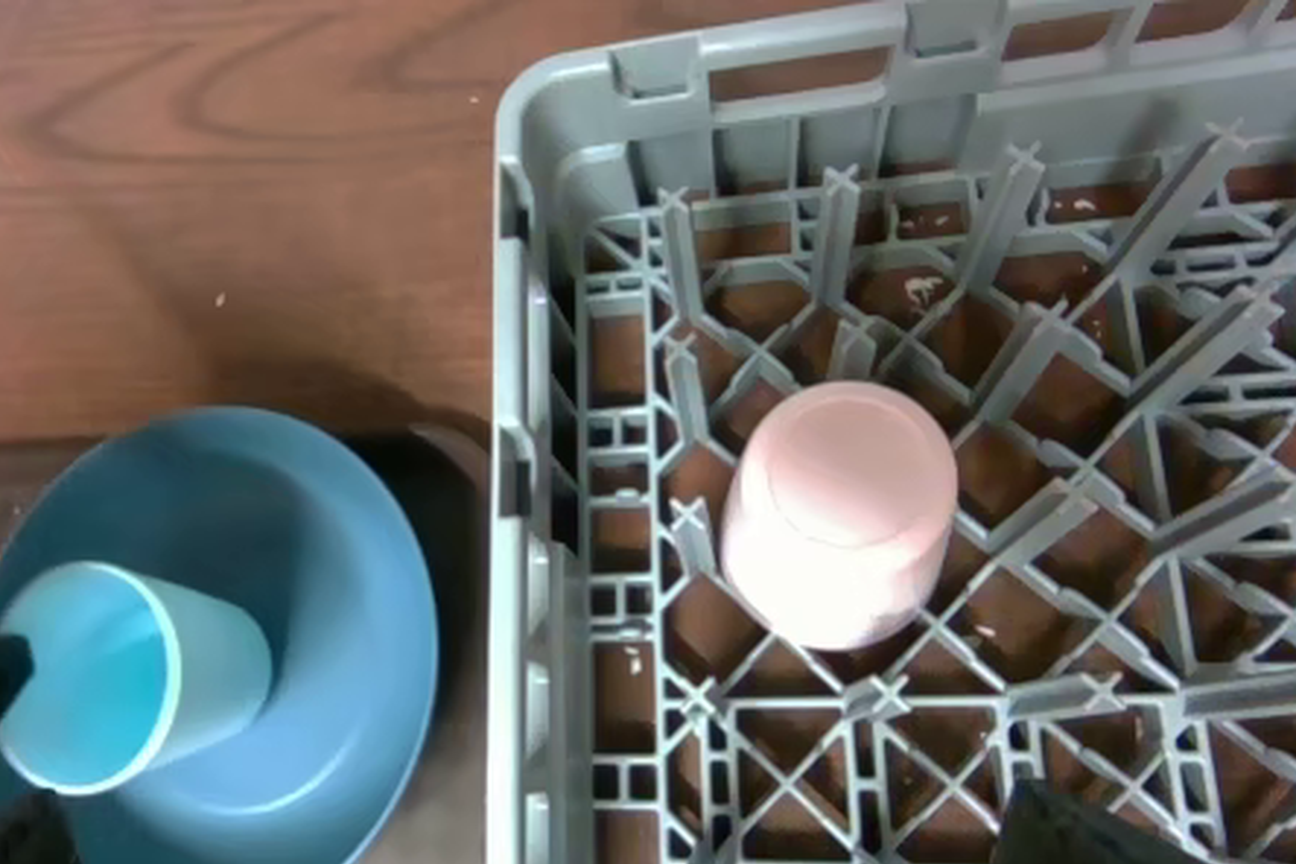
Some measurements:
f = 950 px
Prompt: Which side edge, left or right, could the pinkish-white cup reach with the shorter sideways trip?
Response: right

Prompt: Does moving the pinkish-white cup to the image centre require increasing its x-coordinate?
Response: no

